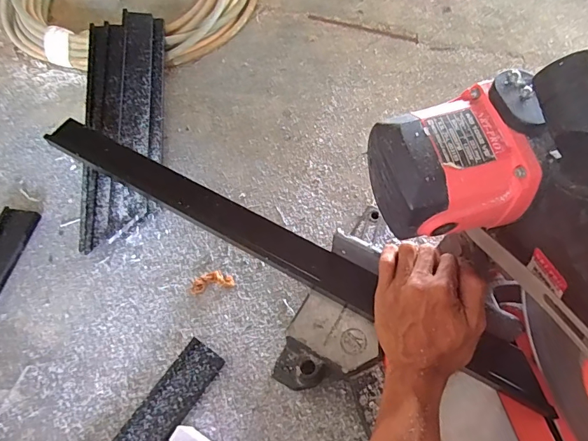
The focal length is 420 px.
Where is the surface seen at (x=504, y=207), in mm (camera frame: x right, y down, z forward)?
(163, -10, 316)

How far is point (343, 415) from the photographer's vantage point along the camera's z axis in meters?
0.487

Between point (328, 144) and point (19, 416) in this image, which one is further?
point (328, 144)

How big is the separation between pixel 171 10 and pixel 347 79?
39.1 cm

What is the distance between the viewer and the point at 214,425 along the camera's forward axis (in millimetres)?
498

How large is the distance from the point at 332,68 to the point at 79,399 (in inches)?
23.84

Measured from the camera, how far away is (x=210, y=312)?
0.556 m

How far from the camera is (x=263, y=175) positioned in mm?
642

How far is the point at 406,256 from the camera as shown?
1.338 feet

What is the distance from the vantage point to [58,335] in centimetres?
55.5

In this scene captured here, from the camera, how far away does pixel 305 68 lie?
731 mm

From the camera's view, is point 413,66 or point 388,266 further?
point 413,66

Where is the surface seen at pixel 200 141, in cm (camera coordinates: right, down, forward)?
(-14.5, -12.6, 67.7)

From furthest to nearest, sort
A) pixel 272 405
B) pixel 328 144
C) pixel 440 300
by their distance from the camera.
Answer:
pixel 328 144
pixel 272 405
pixel 440 300

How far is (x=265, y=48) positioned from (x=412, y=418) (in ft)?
2.123

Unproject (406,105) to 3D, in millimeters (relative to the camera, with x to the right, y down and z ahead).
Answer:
(187, -190, 679)

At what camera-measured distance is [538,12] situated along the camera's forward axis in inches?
29.54

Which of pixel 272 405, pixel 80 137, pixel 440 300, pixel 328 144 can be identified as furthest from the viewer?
pixel 328 144

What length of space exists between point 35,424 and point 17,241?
243 mm

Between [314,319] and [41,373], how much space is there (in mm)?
340

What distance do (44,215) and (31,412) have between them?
10.29 inches

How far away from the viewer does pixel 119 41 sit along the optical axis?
66.6cm

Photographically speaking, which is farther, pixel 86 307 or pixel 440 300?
pixel 86 307
